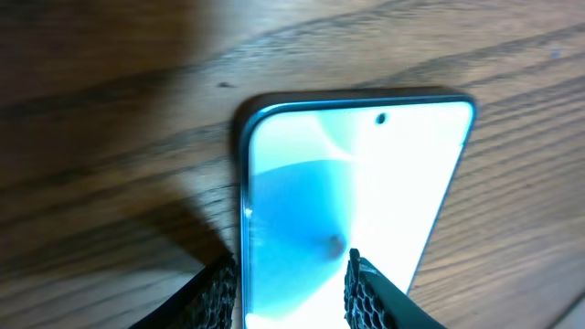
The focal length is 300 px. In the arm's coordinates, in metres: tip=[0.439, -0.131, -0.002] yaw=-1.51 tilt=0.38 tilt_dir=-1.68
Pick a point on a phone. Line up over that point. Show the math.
Phone: pixel (350, 152)
Going straight down, the gripper lands at: (285, 261)
Gap right in the image ≈ 0.020 m
Gap up in the image ≈ 0.038 m
Image right, in the arm's axes = (cos(yaw), sin(yaw)) = (cos(-1.51), sin(-1.51)) = (0.061, -0.998)
Image up, in the arm's axes = (-sin(yaw), cos(yaw)) = (0.998, 0.061)
Move = gap right × image right + gap up × image up = 0.020 × (0.061, -0.998) + 0.038 × (0.998, 0.061) = (0.039, -0.018) m
Goal = tip + move = (0.439, -0.131) + (0.039, -0.018) = (0.478, -0.149) m
Length of the move = √(0.039² + (-0.018)²) = 0.043 m
Already lined up (within 0.02 m)? 0.043 ≥ 0.02, so no
